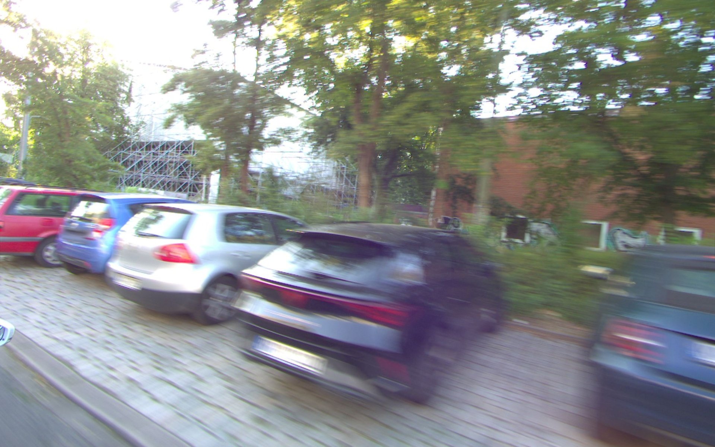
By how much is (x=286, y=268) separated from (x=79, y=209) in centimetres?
535

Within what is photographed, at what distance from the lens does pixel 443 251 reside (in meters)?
3.42

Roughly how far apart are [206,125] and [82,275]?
4852 millimetres

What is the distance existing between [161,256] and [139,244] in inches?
12.9

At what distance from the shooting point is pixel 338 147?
841 cm

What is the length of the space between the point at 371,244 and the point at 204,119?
764cm

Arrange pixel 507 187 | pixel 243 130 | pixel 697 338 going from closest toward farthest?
pixel 697 338, pixel 243 130, pixel 507 187

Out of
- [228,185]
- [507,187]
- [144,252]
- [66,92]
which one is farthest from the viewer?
[507,187]

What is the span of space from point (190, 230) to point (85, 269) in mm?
3244

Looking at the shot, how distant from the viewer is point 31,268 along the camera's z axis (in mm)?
6858

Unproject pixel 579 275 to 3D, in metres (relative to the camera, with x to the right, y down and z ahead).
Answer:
(3.89, 0.71, 6.48)

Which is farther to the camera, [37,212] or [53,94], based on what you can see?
[53,94]

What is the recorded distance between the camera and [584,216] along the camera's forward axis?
6735 mm

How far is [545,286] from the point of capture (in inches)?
262

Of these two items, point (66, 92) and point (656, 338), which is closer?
point (656, 338)

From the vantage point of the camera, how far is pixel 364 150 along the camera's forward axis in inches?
384

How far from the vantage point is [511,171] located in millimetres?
22419

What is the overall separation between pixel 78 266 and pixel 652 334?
283 inches

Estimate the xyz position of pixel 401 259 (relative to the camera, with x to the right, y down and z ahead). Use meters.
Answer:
(0.32, 0.19, 2.81)

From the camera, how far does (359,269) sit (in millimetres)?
2625

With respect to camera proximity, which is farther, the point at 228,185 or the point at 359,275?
the point at 228,185

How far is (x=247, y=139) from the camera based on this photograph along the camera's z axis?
1026 cm

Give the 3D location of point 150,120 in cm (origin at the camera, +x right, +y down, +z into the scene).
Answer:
(-2253, -1172, 3973)
